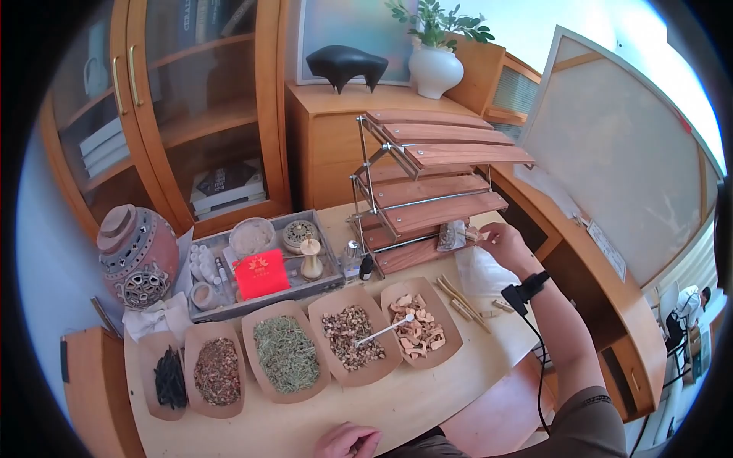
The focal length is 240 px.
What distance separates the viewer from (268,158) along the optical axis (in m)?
0.58

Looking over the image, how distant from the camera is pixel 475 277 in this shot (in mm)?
492

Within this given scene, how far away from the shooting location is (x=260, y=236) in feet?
1.44

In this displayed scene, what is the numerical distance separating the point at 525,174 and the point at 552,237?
0.963ft

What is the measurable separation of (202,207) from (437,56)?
37.78 inches

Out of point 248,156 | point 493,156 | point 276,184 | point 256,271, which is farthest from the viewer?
point 248,156

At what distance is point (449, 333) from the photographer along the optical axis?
0.40m

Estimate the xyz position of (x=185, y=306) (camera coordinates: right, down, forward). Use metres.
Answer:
(-0.355, 0.132, 0.319)

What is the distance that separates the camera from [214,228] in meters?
0.63

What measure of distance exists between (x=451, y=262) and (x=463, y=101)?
28.38 inches

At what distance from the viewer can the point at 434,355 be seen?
1.227 ft

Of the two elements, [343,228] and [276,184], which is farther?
[276,184]

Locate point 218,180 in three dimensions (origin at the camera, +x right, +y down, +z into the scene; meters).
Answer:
(-0.534, -0.188, 0.661)

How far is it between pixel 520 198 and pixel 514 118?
1.591 feet

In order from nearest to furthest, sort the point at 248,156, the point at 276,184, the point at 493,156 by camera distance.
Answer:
the point at 493,156 < the point at 276,184 < the point at 248,156

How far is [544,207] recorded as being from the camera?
0.69 m

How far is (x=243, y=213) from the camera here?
0.68 meters

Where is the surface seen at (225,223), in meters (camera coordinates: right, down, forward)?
(-0.483, -0.041, 0.650)

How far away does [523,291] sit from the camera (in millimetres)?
379

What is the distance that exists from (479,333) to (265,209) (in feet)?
2.29

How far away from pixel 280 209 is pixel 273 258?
1.223 ft

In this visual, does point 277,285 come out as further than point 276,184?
No

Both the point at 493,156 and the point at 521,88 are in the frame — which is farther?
the point at 521,88
